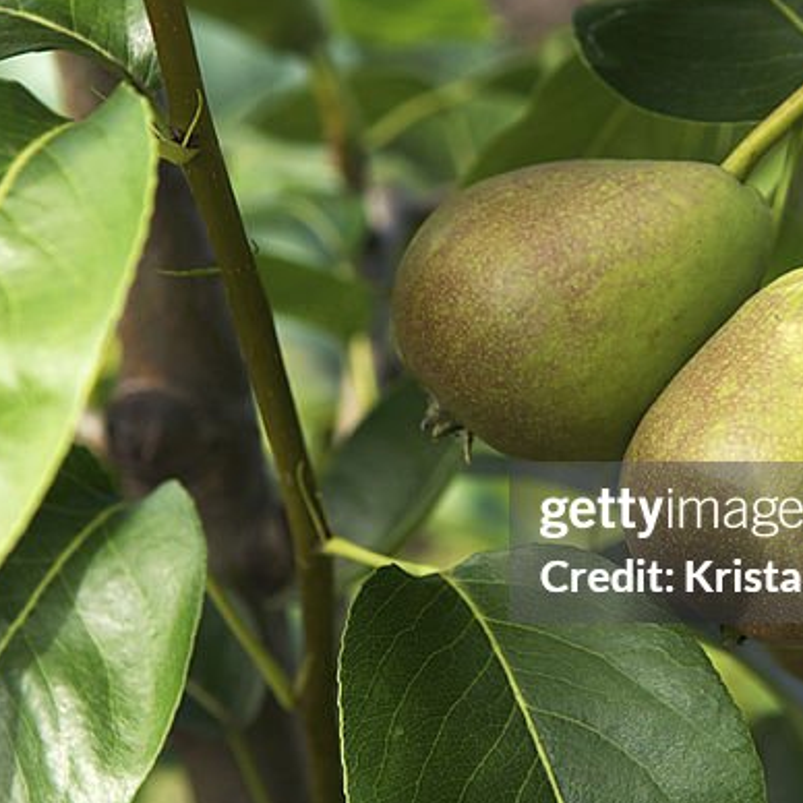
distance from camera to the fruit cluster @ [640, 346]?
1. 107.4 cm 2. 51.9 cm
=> 2
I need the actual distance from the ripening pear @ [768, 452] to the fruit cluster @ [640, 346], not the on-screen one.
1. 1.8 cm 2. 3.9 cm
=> 2
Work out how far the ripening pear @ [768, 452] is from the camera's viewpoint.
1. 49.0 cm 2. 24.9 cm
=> 1
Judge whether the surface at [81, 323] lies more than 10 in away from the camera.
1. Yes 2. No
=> 1
